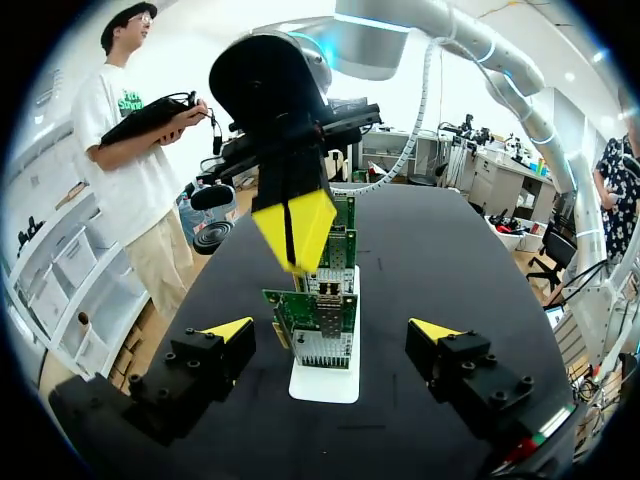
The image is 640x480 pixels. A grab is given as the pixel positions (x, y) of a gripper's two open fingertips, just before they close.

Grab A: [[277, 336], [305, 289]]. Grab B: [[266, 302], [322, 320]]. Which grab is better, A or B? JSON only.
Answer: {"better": "A", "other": "finger_hits_object"}

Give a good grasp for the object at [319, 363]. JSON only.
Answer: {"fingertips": [[257, 310], [366, 316]]}

